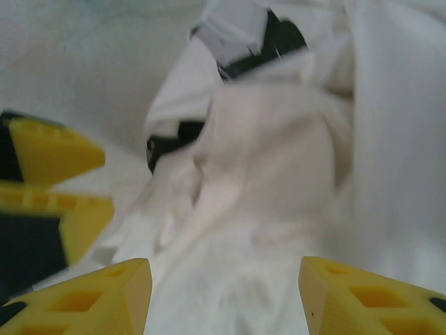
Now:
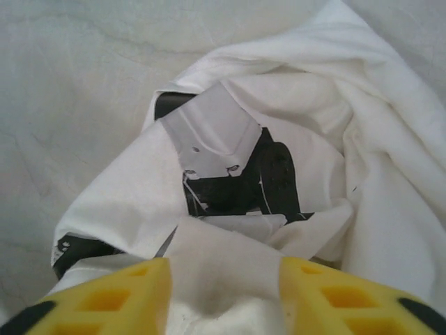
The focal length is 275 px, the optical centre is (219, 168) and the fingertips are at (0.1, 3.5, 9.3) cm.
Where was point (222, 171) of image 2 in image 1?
[245, 50]
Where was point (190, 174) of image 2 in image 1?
[222, 62]
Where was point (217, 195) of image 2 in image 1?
[245, 68]
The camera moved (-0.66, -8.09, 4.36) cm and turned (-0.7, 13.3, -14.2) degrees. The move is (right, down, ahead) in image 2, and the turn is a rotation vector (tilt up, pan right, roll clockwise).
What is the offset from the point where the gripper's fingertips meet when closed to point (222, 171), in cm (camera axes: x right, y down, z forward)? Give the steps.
Same point in image 1: (245, 50)
Lens distortion: small
With the camera's turn undone = (245, 50) rotated by (0.7, -13.3, 14.2) degrees = (210, 49)
Shift in y = 49 - 171 = -122 px
Pixels from centre = 49 - 168 = -119 px
Depth = (focal length * move down - pixels from centre * move ahead) / shift = (275 * (-8.09) - (-119) * 4.36) / (-122) = (-2224.75 - (-518.84)) / (-122) = -1705.91 / (-122) = 14.0 cm
Right of the camera = (x - centre x) * depth / focal length = (222 - 219) * 14.0 / 275 = 0.2 cm
Down from the camera = (y - centre y) * depth / focal length = (171 - 168) * 14.0 / 275 = 0.2 cm
Offset = (right, down, depth) - fingertips = (0.2, 0.2, 14.0) - (0.1, 3.5, 9.3) = (0.1, -3.3, 4.7) cm
Between the fingers? no
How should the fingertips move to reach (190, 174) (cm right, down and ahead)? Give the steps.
Same point in image 1: (222, 62)
Lens distortion: small
With the camera's turn undone = (222, 62) rotated by (0.7, -13.3, 14.2) degrees = (185, 53)
Shift in y = 53 - 174 = -121 px
Pixels from centre = 53 - 168 = -115 px
Depth = (focal length * move down - pixels from centre * move ahead) / shift = (275 * (-8.09) - (-115) * 4.36) / (-121) = (-2224.75 - (-501.4)) / (-121) = -1723.35 / (-121) = 14.2 cm
Right of the camera = (x - centre x) * depth / focal length = (190 - 219) * 14.2 / 275 = -1.5 cm
Down from the camera = (y - centre y) * depth / focal length = (174 - 168) * 14.2 / 275 = 0.3 cm
Offset = (right, down, depth) - fingertips = (-1.5, 0.3, 14.2) - (0.1, 3.5, 9.3) = (-1.6, -3.2, 4.9) cm
Between the fingers? no
